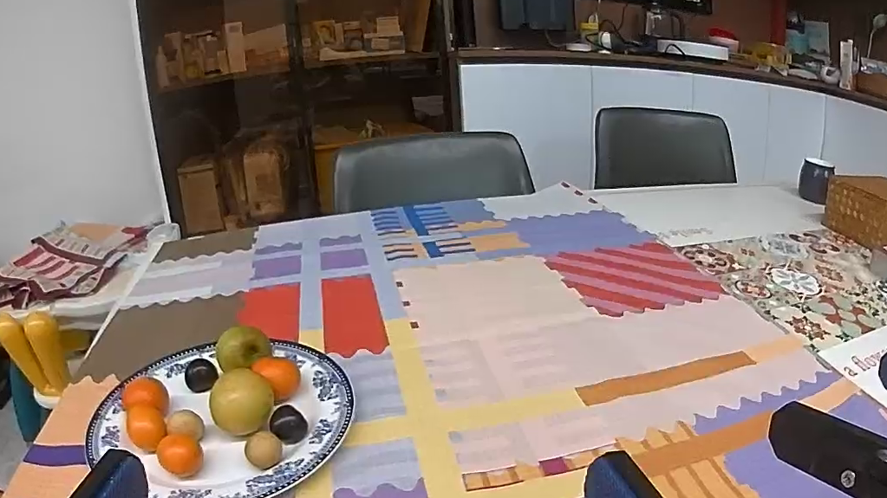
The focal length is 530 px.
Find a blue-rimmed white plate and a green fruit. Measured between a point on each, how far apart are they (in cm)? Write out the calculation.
Blue-rimmed white plate: at (225, 482), depth ≈ 34.3 cm
Green fruit: at (239, 401), depth ≈ 37.0 cm
Offset in the image plane ≈ 5.3 cm
Depth offset = 37.0 - 34.3 = 2.7 cm
Distance = √(offset in the image plane² + depth offset²) = √(5.3² + 2.7²) = 5.9 cm
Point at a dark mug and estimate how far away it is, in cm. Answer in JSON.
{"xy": [812, 185], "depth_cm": 80.5}
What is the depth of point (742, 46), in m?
1.645
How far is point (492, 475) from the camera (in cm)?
33.6
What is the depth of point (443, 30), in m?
1.318
